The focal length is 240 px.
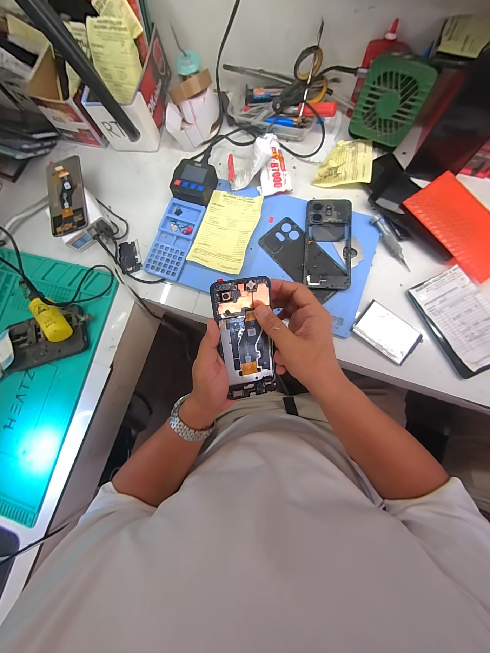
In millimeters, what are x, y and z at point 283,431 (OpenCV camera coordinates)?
(65, 177, 395)

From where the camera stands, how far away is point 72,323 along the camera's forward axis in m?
0.413

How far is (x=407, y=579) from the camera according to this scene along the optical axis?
201mm

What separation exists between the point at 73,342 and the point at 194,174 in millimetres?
373

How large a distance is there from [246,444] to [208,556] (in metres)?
0.169

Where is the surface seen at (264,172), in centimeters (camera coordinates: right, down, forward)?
(3.5, -28.2, 43.1)

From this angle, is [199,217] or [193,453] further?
[199,217]

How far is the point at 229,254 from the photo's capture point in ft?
1.379

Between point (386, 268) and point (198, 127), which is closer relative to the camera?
point (386, 268)

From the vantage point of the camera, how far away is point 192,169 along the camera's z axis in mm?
426

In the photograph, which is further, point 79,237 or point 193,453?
point 79,237

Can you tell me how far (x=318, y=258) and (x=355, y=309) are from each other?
0.349 feet

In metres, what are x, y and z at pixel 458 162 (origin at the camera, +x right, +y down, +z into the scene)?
(0.348, -0.268, 0.384)

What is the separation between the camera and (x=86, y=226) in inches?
17.00

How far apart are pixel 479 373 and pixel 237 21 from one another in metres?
0.712

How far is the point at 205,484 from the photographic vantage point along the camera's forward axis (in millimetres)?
292

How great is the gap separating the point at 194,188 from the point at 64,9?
14.95 inches

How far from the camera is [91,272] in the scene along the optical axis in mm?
448

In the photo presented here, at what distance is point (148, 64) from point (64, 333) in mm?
497

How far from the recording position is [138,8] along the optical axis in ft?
1.238

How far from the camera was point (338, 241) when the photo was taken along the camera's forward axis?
16.35 inches
